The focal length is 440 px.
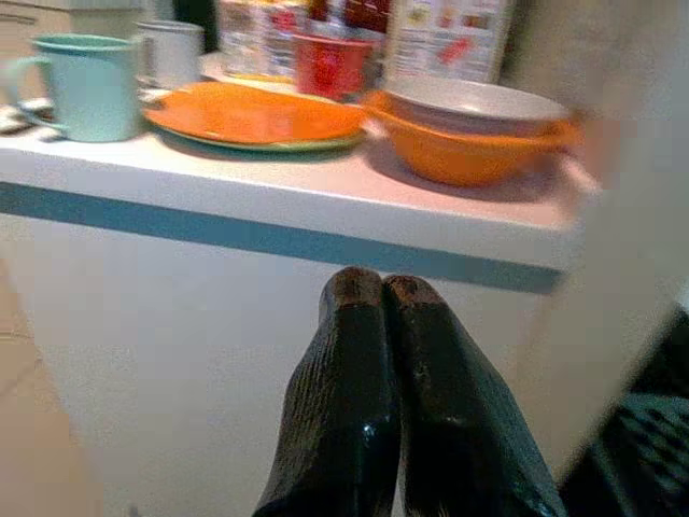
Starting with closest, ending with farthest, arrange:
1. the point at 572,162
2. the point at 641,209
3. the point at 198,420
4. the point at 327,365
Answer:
1. the point at 327,365
2. the point at 641,209
3. the point at 572,162
4. the point at 198,420

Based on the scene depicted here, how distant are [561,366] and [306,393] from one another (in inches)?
15.45

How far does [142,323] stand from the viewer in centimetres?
46.8

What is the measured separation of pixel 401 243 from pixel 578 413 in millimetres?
253

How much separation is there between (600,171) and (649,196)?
0.120 feet

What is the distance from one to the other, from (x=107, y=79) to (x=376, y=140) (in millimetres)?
259

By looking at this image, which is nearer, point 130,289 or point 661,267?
point 661,267

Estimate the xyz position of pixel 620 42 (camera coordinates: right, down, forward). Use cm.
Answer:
(20.4, -15.4, 31.6)

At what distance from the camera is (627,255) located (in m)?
0.320

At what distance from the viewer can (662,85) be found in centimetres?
26.0

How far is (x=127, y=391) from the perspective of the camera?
1.777 ft

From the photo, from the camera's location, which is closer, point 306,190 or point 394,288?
point 394,288

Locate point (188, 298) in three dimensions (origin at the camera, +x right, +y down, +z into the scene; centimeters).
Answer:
(-15.4, 4.6, 43.7)

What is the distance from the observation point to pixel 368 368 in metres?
0.064

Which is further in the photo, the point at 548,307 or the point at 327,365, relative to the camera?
the point at 548,307

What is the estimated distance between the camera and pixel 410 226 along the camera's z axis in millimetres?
338

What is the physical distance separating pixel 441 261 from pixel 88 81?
0.331 m

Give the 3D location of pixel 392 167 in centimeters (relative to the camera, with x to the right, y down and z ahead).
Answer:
(4.7, -8.0, 40.6)

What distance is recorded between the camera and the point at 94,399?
0.564 m

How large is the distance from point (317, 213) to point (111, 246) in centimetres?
21.6

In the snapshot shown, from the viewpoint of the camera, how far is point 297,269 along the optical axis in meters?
0.394

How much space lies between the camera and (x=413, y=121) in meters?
0.343

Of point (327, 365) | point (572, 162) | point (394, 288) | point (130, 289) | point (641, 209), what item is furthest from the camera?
point (130, 289)
